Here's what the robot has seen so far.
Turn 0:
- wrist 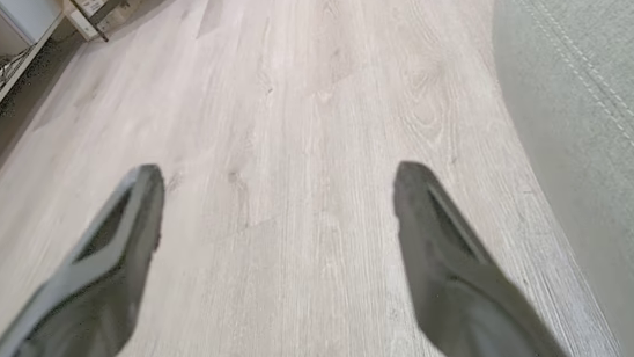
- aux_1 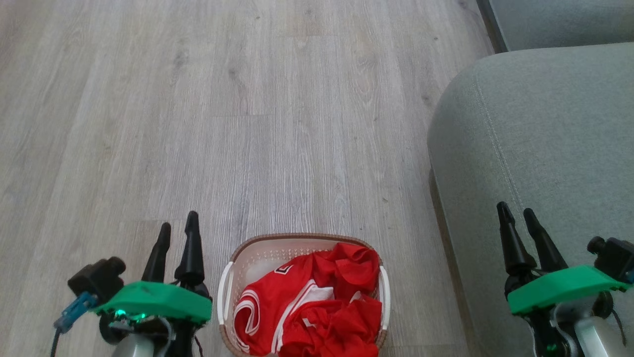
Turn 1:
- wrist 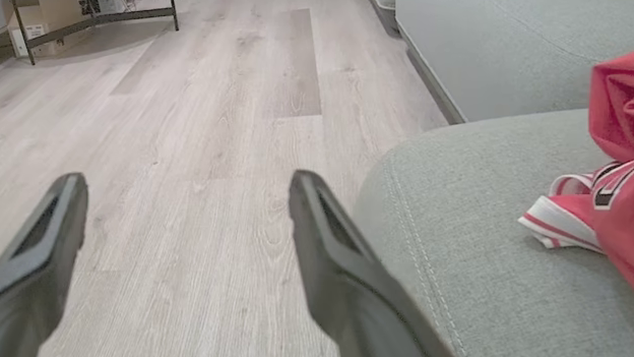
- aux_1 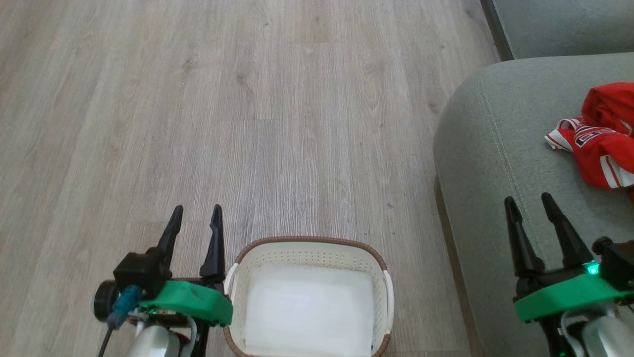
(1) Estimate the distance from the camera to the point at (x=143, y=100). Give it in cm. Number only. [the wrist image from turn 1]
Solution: 160.6
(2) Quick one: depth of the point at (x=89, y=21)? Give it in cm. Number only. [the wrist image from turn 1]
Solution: 232.1
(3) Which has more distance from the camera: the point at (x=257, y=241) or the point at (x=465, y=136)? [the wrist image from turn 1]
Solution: point at (x=257, y=241)
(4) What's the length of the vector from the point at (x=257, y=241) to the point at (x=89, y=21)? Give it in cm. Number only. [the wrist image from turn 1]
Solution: 190.4
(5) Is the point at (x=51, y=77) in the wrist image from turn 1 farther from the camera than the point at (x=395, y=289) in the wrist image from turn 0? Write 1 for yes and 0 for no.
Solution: 1
